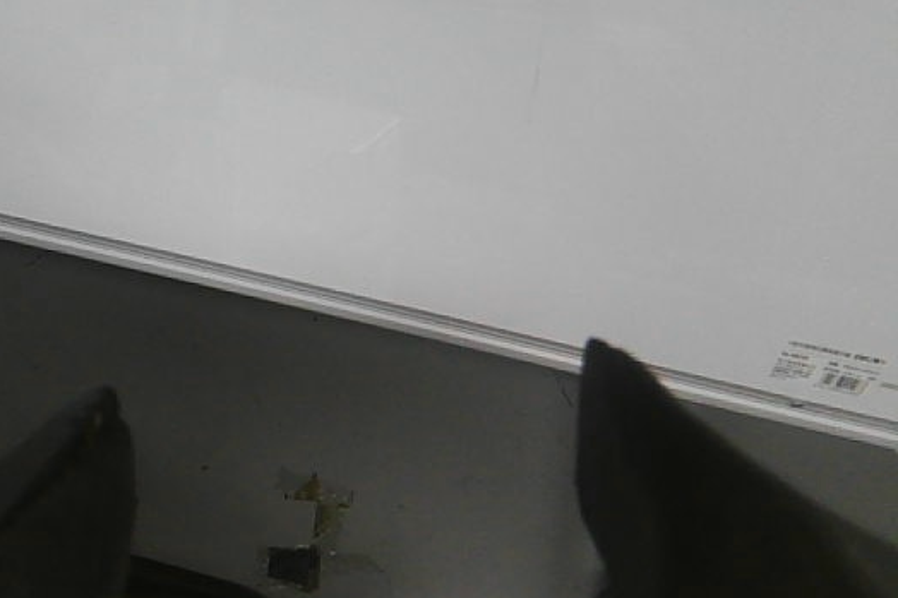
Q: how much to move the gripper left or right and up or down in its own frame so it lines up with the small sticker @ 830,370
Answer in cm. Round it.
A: right by 24; down by 16
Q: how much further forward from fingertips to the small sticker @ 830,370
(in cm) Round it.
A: 28
